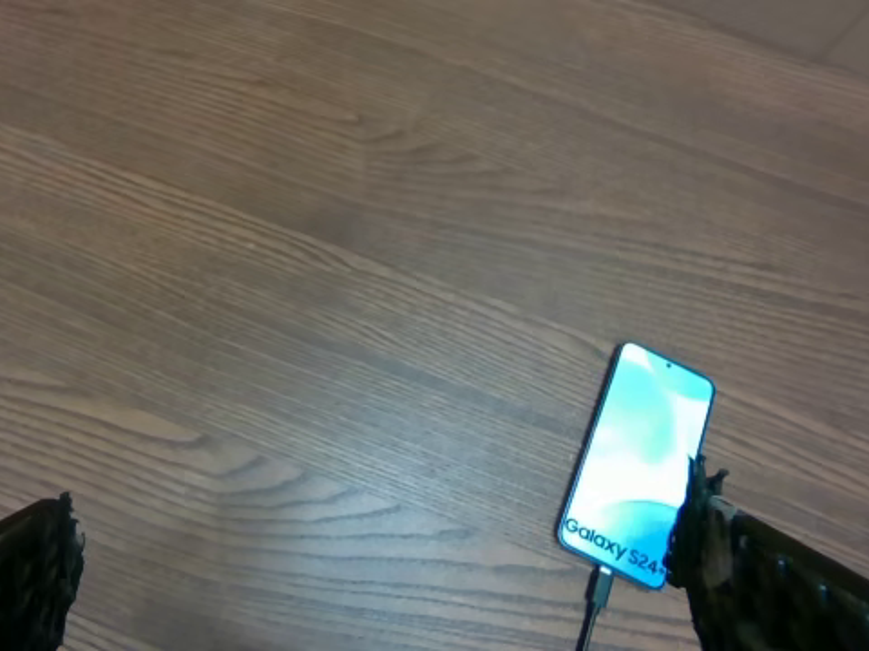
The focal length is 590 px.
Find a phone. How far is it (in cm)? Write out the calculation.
Pixel: (625, 498)
Opposite edges: (608, 564), (675, 361)
Size in pixels = √((675 - 608)² + (564 - 361)²) = 214 px
Physical size ≈ 15.2 cm
Depth = focal length · physical size / size in pixels = 590 · 15.2 / 214 = 41.9 cm
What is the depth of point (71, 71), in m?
0.46
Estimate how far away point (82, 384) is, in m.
0.38
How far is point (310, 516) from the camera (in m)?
0.37
